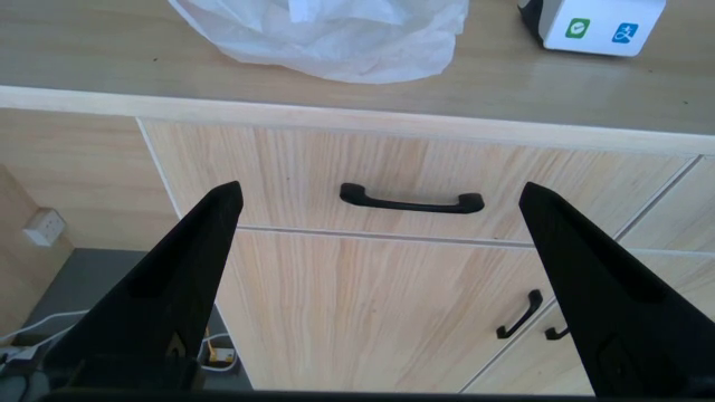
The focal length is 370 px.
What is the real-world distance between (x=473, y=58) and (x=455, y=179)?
118 millimetres

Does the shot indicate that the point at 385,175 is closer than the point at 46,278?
Yes

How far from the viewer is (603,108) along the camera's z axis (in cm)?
29.8

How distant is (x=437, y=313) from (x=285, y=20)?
0.418 m

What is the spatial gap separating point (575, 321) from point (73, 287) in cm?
146.8

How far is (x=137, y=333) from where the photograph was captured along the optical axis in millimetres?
69

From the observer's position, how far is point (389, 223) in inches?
14.45

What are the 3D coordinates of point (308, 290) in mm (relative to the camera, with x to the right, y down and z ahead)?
(-63, 104, 469)

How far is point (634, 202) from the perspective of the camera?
34.1cm

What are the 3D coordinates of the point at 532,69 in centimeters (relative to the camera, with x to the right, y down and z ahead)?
(16.0, -12.9, 33.4)

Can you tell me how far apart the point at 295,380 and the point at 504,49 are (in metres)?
0.676

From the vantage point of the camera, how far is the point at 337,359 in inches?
25.23

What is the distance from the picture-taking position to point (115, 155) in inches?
35.66

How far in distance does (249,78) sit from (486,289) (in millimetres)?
364

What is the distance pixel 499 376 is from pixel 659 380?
0.724 meters

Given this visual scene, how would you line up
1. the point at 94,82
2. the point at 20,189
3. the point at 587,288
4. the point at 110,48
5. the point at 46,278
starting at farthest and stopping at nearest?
the point at 46,278
the point at 20,189
the point at 110,48
the point at 94,82
the point at 587,288

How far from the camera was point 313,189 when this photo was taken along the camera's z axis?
33.2 centimetres

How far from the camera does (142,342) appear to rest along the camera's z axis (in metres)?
0.068

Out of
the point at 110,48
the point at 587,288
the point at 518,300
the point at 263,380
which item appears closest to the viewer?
the point at 587,288

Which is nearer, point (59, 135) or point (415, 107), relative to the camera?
point (415, 107)

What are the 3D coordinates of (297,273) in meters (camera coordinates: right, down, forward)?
(-0.072, 0.076, 0.438)

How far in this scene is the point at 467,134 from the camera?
279 millimetres

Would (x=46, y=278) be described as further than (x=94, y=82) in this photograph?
Yes
